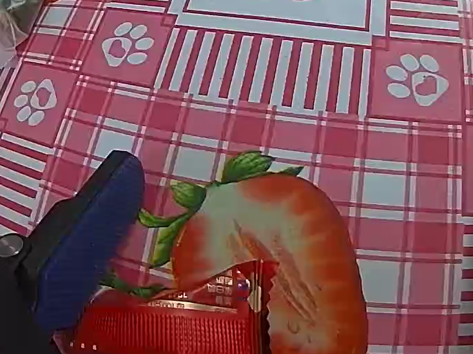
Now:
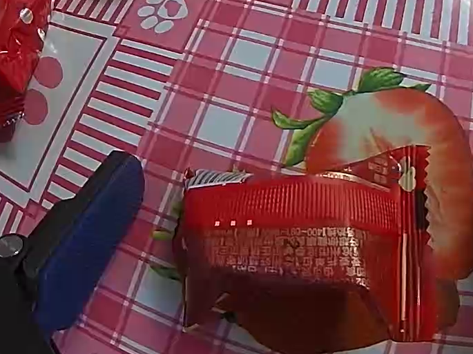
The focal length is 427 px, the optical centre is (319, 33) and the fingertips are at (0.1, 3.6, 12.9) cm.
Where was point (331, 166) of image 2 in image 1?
[195, 270]
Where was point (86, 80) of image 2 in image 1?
out of view
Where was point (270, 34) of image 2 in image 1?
[132, 122]
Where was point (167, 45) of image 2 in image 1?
[39, 139]
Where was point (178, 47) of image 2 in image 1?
[49, 140]
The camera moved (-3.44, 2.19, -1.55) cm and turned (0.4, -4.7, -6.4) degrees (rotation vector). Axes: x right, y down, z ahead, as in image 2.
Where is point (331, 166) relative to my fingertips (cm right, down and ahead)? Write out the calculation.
In image 1: (195, 270)
Lens distortion: too large to triangulate
Depth ≈ 11.6 cm
Right of the camera = (x - centre x) · depth / focal length = (331 - 319) · 11.6 / 427 = 0.3 cm
Down from the camera = (y - centre y) · depth / focal length = (166 - 33) · 11.6 / 427 = 3.6 cm
From the fingertips = (right, down, depth) - fingertips = (0.3, 3.6, 11.6) - (0.1, 3.6, 12.9) = (0.2, 0.0, -1.3) cm
Would closing now pinch that exact spot? yes
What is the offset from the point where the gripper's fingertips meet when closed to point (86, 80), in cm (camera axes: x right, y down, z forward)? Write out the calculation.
In image 1: out of view, so can't triangulate
Depth ≈ 13.1 cm
Right of the camera ≈ -8.0 cm
Down from the camera ≈ 1.6 cm
From the fingertips = (right, down, depth) - fingertips = (-8.0, 1.6, 13.1) - (0.1, 3.6, 12.9) = (-8.1, -2.0, 0.2) cm
Would closing now pinch that exact spot? no
